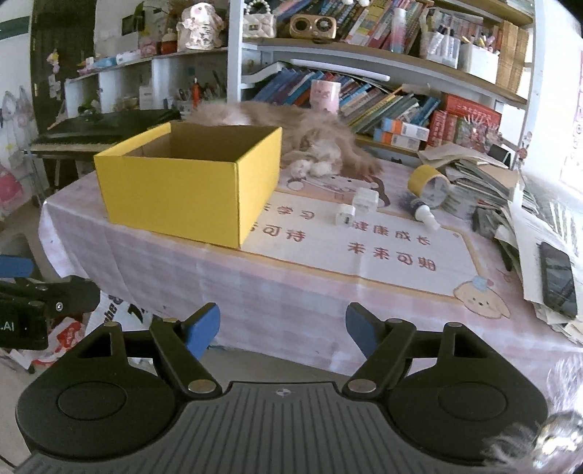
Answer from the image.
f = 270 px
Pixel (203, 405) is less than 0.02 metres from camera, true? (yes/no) no
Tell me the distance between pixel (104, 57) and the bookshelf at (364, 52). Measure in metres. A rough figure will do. 1.48 metres
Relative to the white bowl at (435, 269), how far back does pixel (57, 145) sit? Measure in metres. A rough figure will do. white bowl not visible
